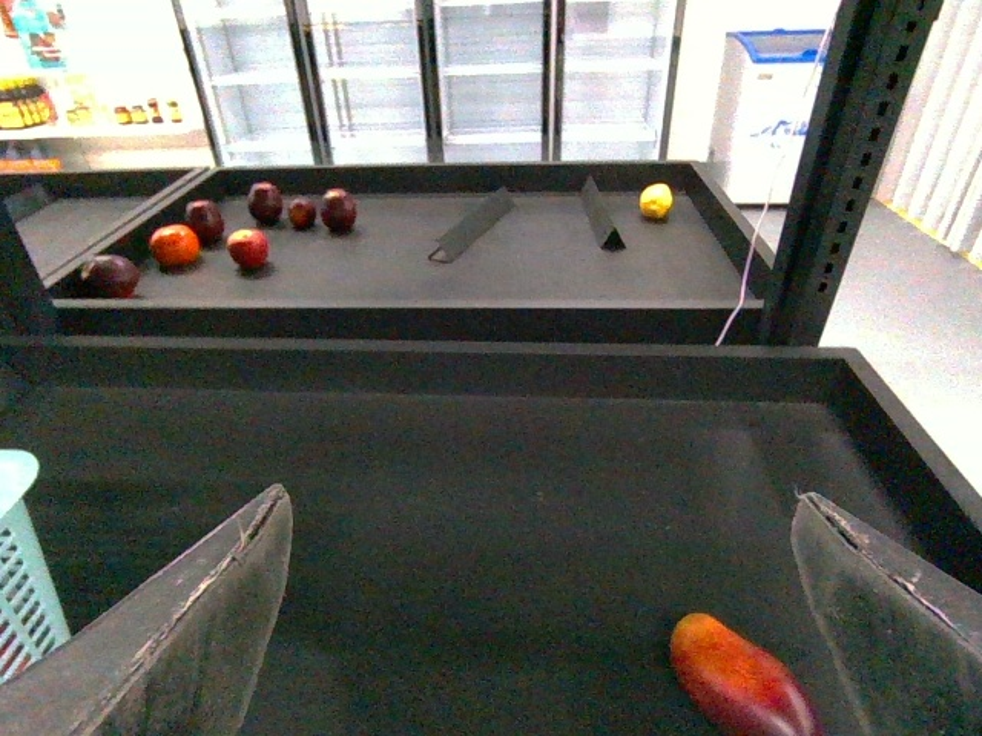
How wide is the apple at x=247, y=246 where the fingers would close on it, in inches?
Best guess: 3 inches.
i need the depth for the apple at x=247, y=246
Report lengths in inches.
That's 45 inches.
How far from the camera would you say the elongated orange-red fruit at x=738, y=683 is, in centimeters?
I'd estimate 43 centimeters.
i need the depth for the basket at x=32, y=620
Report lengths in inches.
It's about 16 inches away.
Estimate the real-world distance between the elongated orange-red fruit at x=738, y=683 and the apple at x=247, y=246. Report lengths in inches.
42 inches or so.
